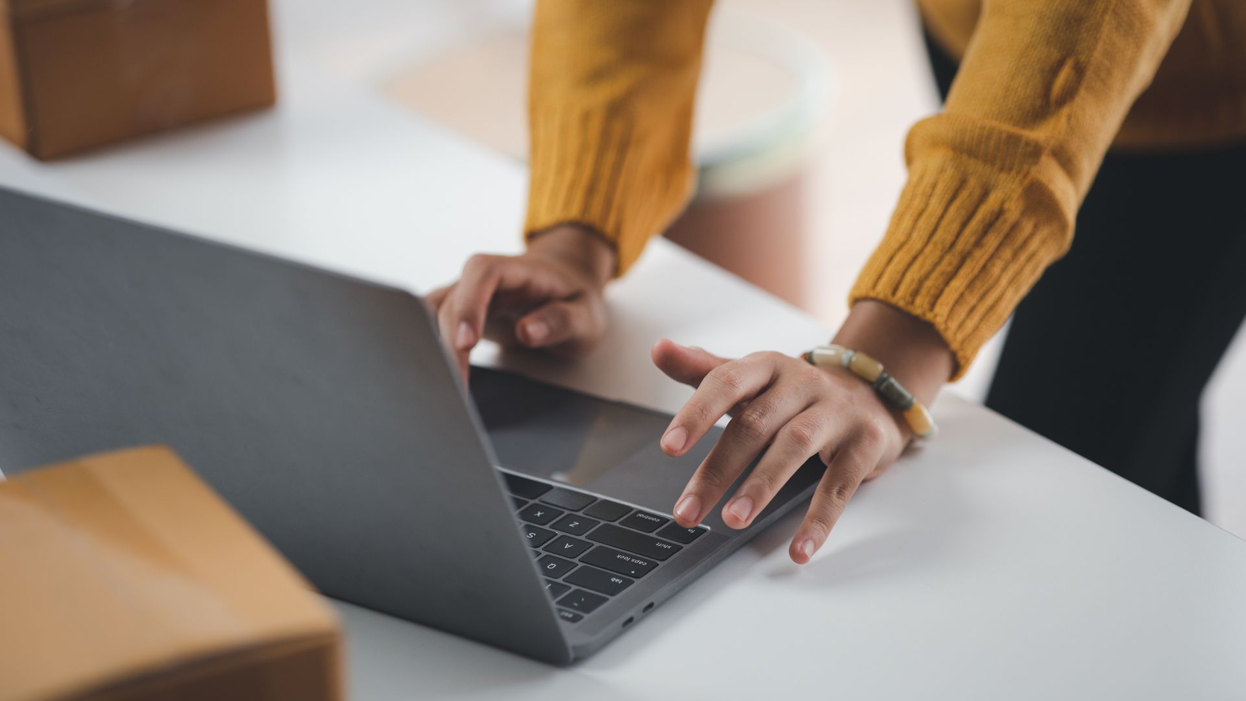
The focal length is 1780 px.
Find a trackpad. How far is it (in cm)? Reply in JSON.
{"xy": [581, 439], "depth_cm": 91.9}
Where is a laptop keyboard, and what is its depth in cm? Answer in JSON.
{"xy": [590, 541], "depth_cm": 82.4}
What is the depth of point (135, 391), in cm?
75.8
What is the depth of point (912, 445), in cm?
93.4
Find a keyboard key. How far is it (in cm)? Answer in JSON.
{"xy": [635, 541], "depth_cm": 82.9}
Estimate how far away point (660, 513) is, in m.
0.852
